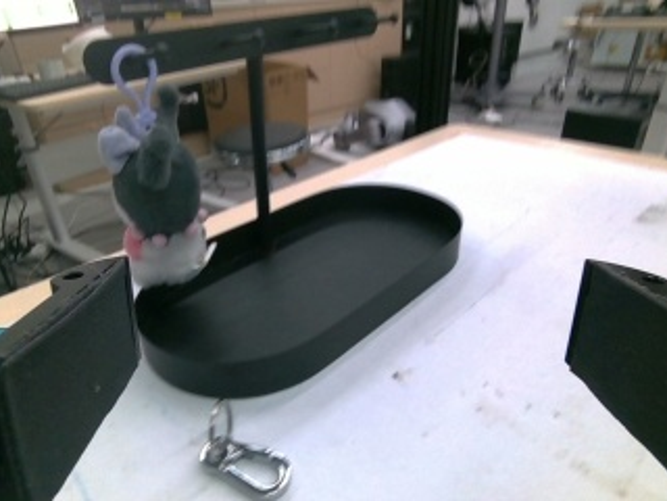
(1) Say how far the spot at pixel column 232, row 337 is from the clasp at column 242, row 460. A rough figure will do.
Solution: Just about 10 cm.
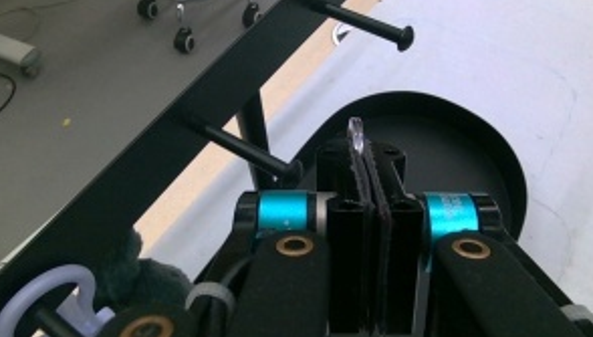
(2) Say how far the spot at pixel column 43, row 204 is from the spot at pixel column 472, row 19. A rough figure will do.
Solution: Just about 109 cm.
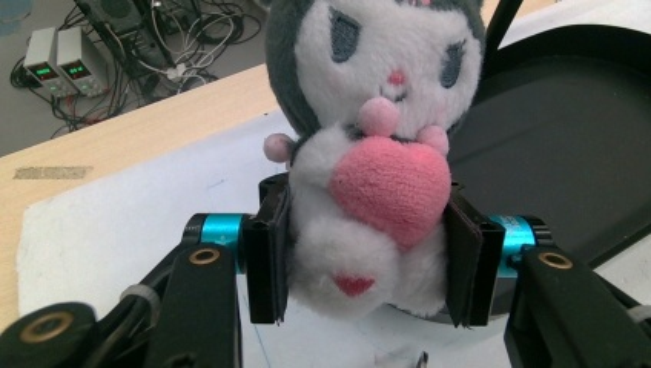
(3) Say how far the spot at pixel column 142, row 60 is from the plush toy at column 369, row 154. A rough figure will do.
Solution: Just about 143 cm.
